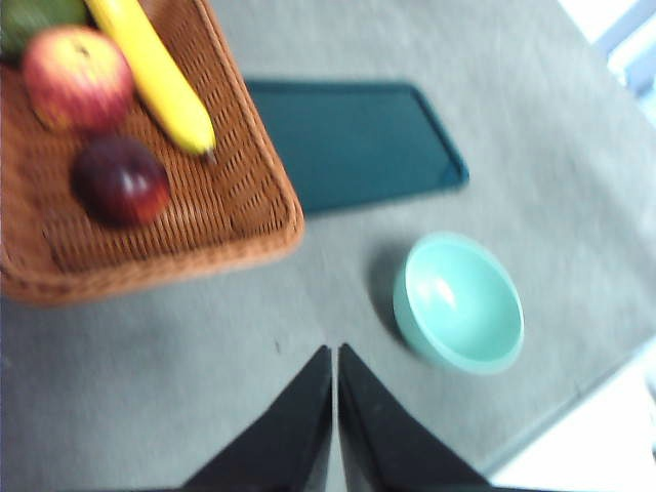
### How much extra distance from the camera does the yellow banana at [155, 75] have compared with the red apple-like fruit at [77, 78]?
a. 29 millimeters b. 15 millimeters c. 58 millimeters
c.

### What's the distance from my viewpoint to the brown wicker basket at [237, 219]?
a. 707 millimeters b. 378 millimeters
b.

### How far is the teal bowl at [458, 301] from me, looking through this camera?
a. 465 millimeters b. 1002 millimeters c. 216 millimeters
a.

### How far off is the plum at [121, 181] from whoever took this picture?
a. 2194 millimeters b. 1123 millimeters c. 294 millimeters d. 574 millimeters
c.

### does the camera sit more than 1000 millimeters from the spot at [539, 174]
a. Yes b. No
b.

